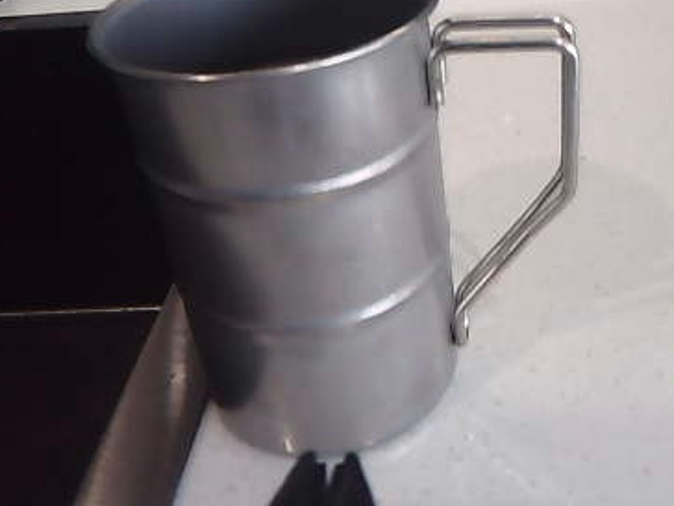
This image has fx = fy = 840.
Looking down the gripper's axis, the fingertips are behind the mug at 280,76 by 7.8 centimetres.
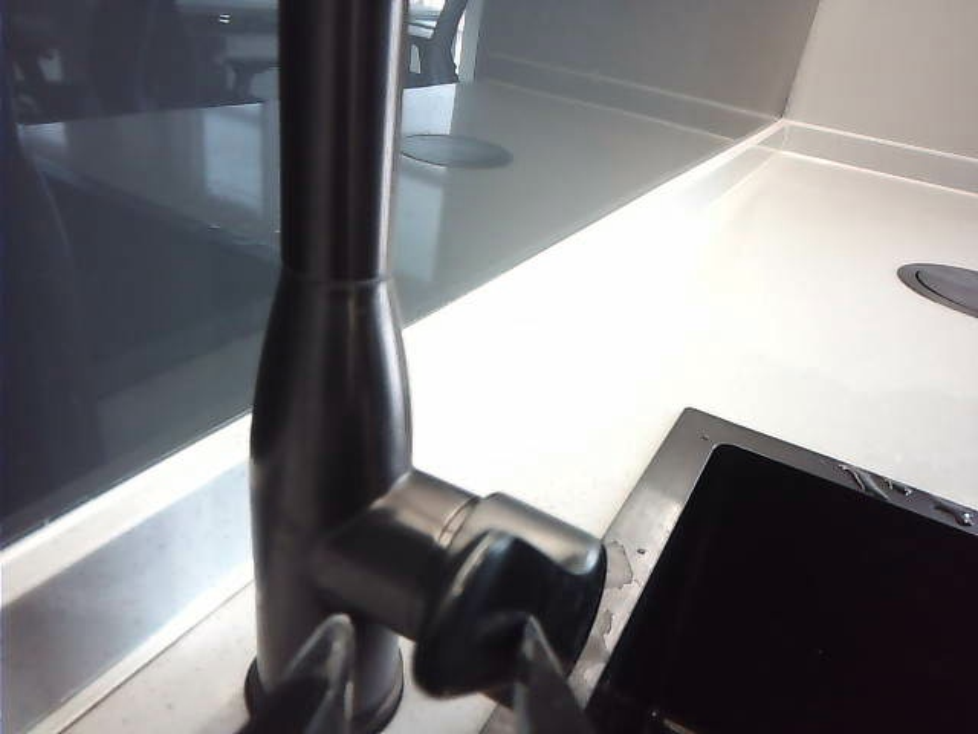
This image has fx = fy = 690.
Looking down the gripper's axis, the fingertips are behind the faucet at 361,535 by 6.2 centimetres.
